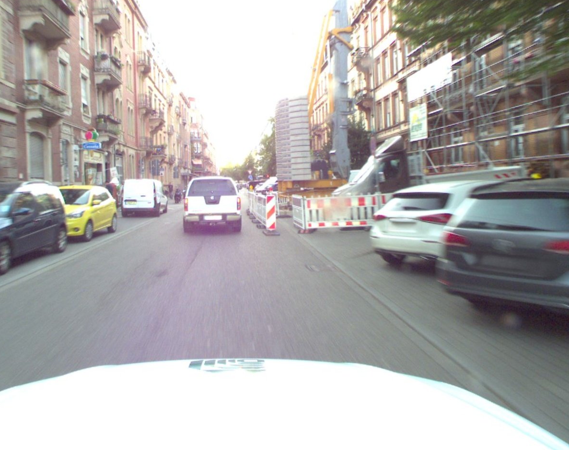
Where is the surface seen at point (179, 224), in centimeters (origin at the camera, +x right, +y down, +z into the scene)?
(-417, -6, 1767)

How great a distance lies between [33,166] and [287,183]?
11630 mm

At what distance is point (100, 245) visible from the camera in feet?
37.6

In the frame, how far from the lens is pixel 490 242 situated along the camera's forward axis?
4977mm

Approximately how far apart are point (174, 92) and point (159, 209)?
4300cm

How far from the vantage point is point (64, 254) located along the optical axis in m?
9.80

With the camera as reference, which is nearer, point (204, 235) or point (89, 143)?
point (204, 235)

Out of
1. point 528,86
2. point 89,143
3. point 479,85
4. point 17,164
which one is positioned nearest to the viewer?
point 17,164

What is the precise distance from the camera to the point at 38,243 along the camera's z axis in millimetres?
9005

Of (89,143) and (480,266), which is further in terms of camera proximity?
(89,143)

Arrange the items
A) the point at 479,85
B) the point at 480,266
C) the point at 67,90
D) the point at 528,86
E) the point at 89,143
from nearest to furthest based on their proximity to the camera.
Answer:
the point at 480,266, the point at 528,86, the point at 67,90, the point at 89,143, the point at 479,85

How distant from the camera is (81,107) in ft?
73.9

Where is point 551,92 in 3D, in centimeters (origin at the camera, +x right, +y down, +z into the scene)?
(973, -495, 1852)

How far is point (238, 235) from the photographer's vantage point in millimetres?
13883

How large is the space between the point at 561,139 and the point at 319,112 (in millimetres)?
48351

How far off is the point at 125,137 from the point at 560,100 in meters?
25.5

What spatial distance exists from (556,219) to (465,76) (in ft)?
65.7

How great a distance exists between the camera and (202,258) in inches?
377

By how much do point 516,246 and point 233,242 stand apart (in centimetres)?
825

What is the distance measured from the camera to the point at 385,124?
37.9m

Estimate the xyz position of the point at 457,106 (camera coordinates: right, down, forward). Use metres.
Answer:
(8.24, -5.84, 23.78)

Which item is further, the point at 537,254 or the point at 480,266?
the point at 480,266

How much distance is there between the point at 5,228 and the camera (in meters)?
7.56
